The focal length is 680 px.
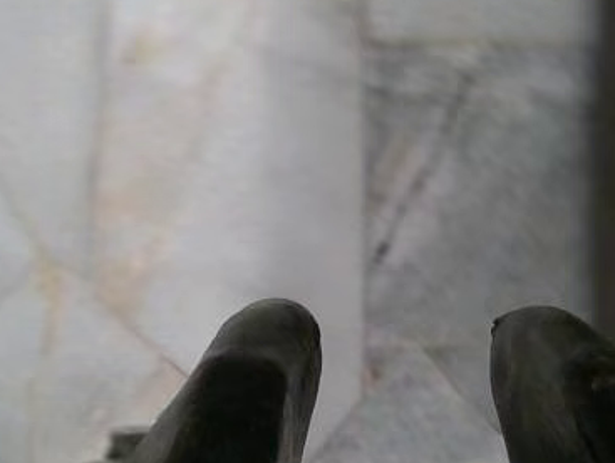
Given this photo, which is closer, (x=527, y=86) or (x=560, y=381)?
(x=560, y=381)

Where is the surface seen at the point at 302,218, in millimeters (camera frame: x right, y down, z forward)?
(-5, -11, 638)

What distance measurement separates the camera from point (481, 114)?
64.3 cm

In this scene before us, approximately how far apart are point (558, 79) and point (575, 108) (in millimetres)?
31

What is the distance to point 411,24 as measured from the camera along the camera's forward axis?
2.132 feet

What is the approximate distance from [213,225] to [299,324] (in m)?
0.551

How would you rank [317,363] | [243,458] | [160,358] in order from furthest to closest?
[160,358] → [317,363] → [243,458]

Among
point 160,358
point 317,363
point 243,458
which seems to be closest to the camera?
point 243,458

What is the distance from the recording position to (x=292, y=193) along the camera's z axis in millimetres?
640

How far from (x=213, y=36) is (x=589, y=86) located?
0.358m

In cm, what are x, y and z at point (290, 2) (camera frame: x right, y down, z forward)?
(-1.5, -21.3, 65.3)

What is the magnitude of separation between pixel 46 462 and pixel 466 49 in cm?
54.6

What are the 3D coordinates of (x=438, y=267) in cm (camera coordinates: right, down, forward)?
(12.3, 3.4, 63.4)

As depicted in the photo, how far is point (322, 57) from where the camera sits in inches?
25.56

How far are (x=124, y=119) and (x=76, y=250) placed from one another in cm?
12.8

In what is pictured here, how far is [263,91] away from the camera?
2.120 ft

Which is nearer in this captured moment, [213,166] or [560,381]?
[560,381]

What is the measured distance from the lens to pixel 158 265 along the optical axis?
63.1 centimetres

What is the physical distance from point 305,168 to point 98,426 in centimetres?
30.4

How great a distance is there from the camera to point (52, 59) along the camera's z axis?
2.119 feet

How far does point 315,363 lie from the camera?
9.8 centimetres

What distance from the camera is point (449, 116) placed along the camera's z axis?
64.4 cm

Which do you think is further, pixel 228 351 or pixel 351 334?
pixel 351 334
